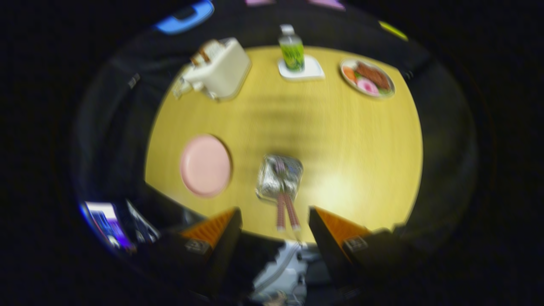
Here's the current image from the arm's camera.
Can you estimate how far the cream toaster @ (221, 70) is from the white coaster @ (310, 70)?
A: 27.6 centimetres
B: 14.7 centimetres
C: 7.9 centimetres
A
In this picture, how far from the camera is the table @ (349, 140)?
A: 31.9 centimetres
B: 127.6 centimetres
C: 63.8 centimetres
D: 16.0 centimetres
A
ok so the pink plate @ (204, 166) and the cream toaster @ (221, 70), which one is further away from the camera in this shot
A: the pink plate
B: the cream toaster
A
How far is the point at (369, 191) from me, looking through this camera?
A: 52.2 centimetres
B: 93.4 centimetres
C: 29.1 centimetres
C
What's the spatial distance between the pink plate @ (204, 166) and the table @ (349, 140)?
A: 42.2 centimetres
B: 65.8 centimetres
A
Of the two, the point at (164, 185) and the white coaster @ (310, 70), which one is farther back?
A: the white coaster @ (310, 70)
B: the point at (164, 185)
B
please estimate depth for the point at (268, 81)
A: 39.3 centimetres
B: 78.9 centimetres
A
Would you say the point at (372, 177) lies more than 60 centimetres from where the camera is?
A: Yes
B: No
B
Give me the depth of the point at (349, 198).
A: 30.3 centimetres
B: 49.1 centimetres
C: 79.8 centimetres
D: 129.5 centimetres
A
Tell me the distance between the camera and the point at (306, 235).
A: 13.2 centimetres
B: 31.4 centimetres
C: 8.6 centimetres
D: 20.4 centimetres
B
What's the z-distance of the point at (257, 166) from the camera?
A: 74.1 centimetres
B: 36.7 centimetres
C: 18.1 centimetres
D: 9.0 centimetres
B
